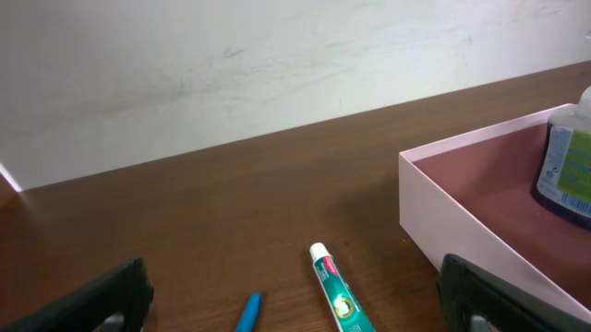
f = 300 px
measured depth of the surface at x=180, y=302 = 29.8 cm.
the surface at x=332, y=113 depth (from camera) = 61.2 cm.
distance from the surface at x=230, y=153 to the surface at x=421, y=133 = 34.3 cm.
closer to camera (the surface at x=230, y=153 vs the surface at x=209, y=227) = The surface at x=209, y=227.
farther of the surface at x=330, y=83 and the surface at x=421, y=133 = The surface at x=330, y=83.
